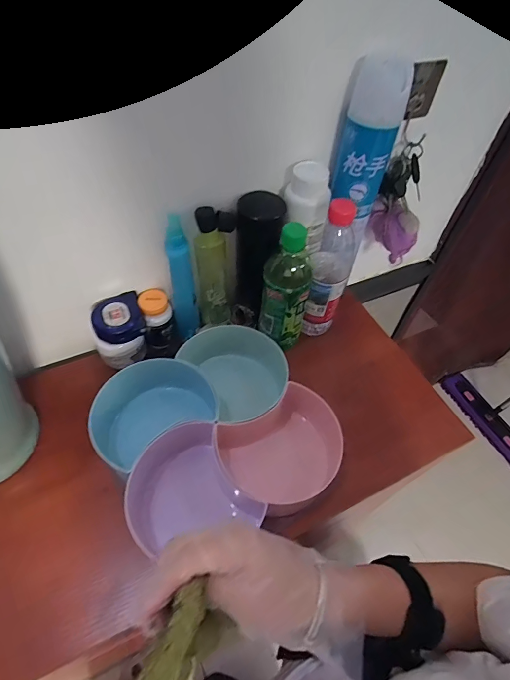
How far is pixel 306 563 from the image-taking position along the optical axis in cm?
27.9

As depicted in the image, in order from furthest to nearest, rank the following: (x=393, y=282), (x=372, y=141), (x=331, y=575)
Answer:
(x=393, y=282)
(x=372, y=141)
(x=331, y=575)

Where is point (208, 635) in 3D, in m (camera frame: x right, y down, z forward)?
(-0.032, 0.203, 0.260)

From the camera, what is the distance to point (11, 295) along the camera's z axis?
485 millimetres

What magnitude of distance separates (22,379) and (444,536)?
140.7 cm

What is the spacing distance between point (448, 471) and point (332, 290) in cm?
127.5

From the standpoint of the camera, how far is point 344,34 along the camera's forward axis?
449 mm

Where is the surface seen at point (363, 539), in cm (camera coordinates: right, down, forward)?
(39.5, 72.9, 138.4)

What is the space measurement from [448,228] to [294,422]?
0.56 metres

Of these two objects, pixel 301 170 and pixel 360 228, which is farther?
pixel 360 228

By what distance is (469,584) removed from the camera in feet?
1.07

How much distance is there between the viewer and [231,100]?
531 mm

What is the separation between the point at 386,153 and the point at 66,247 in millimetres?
434

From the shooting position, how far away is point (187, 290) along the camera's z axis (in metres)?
0.53

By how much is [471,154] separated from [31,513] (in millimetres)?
878

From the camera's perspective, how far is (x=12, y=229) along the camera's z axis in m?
0.47

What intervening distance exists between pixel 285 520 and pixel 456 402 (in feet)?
5.32

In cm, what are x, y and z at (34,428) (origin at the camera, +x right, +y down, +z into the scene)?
(-28.6, 11.5, 49.2)

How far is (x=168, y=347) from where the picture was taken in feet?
1.93

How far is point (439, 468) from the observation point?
1.48 meters

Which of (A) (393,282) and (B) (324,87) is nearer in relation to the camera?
(B) (324,87)

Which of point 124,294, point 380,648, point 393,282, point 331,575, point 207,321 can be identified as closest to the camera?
point 331,575

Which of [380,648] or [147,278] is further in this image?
[147,278]
